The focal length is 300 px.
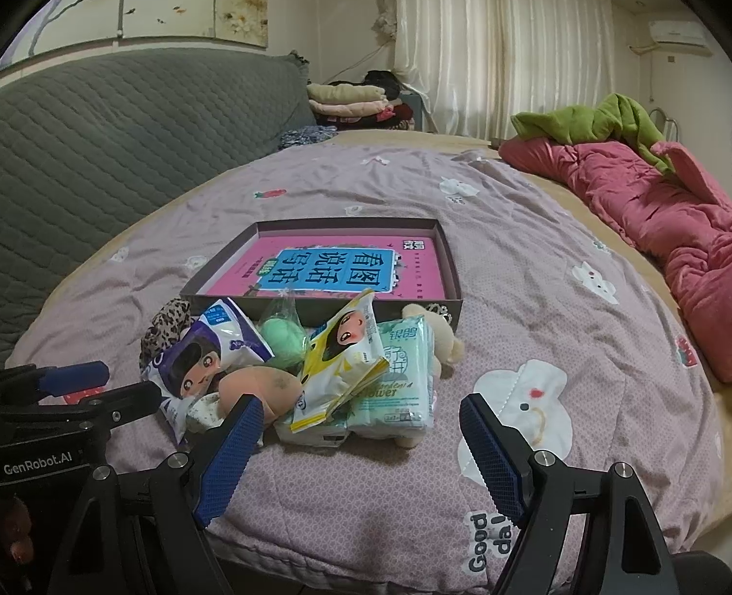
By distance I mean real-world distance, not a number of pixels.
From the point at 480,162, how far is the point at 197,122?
36.65 inches

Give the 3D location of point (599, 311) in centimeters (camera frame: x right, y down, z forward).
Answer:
(29.6, 1.2, 29.4)

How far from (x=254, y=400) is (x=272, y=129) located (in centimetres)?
148.2

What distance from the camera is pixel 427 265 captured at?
0.374 m

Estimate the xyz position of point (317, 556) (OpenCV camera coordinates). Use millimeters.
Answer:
(-30, 159, 131)

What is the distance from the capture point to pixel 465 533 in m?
0.134

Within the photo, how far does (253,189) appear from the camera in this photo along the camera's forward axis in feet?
2.238

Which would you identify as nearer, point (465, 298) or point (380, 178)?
point (465, 298)

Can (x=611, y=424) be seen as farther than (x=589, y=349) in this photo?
No

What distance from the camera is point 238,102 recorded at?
97.1 cm

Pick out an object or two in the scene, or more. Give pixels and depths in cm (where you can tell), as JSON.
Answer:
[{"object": "shallow box", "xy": [449, 261]}, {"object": "leopard scrunchie", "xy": [168, 319], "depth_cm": 22.6}, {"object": "grey quilted headboard", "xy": [102, 146]}, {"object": "green ball", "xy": [282, 336], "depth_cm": 23.0}, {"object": "beige plush", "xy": [442, 338], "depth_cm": 22.7}, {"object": "peach sponge", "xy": [257, 384], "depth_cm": 17.2}]

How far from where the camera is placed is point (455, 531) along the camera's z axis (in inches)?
5.36

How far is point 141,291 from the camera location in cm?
37.2

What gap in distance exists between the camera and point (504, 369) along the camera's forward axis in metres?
0.236

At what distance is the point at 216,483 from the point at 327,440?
0.387 ft

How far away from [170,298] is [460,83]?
9.338 feet

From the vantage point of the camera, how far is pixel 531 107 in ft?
6.699
